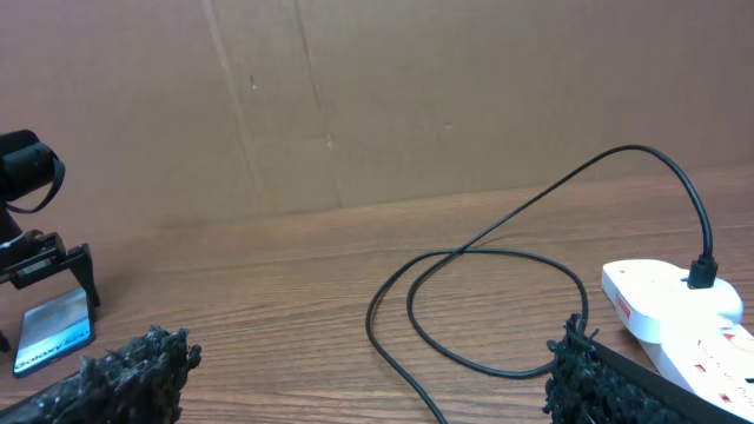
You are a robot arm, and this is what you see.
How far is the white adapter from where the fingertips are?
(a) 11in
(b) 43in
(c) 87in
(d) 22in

a

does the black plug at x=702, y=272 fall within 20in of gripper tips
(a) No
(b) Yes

b

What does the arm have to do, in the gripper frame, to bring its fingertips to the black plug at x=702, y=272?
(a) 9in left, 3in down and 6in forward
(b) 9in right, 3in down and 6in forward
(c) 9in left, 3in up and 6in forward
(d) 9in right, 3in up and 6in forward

b

